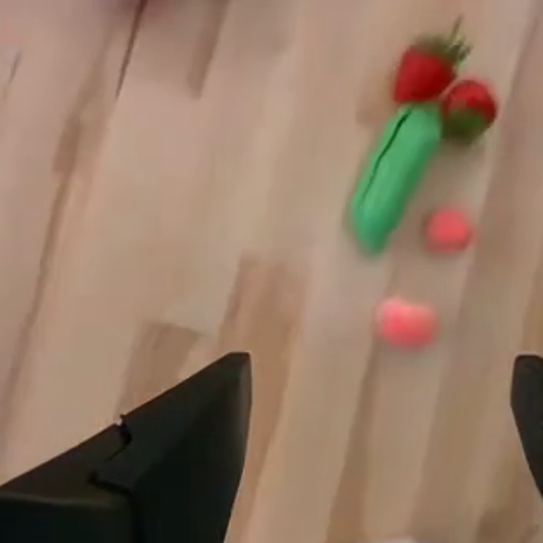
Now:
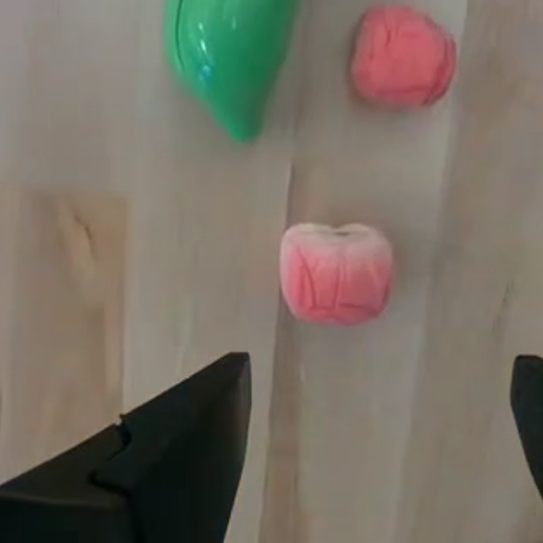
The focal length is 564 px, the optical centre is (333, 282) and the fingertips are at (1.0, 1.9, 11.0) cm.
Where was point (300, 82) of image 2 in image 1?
[401, 234]
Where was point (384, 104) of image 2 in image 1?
[438, 251]
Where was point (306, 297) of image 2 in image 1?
[391, 331]
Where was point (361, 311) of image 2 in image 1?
[418, 341]
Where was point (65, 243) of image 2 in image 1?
[281, 292]
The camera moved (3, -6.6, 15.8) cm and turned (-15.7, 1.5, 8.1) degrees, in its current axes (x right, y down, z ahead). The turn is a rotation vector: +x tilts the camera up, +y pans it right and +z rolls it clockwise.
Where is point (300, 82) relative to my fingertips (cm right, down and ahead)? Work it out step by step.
Match in image 1: (401, 234)
Lens distortion: small
Without the rotation = (401, 234) rotated by (15.7, -1.5, -8.1) degrees = (371, 62)
Shift in x = 371 − 300 = 71 px
Pixels from centre = 371 − 333 = 38 px
Depth = (focal length × move right − pixels from centre × move ahead) ÷ shift = (564 × 3 − 38 × 15.8) ÷ 71 = (1692 − 600.4) ÷ 71 = 1091.6 ÷ 71 = 15.4 cm
Right of the camera = (x − centre x) × depth ÷ focal length = (300 − 333) × 15.4 ÷ 564 = -0.9 cm
Down from the camera = (y − centre y) × depth ÷ focal length = (82 − 282) × 15.4 ÷ 564 = -5.5 cm
From the fingertips = (right, down, depth) − fingertips = (-0.9, -5.5, 15.4) − (1.0, 1.9, 11.0) = (-1.9, -7.4, 4.4) cm
Between the fingers? no
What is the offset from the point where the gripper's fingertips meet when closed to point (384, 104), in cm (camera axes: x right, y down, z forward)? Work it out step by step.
Match in image 1: (438, 251)
Lens distortion: small, but the shift is too small to rely on once the turn is undone
Depth by eye ≈ 14.8 cm
Right of the camera = (x − centre x) × depth ÷ focal length = (384 − 333) × 14.8 ÷ 564 = 1.3 cm
Down from the camera = (y − centre y) × depth ÷ focal length = (104 − 282) × 14.8 ÷ 564 = -4.7 cm
From the fingertips = (right, down, depth) − fingertips = (1.3, -4.7, 14.8) − (1.0, 1.9, 11.0) = (0.3, -6.6, 3.8) cm
Between the fingers? no
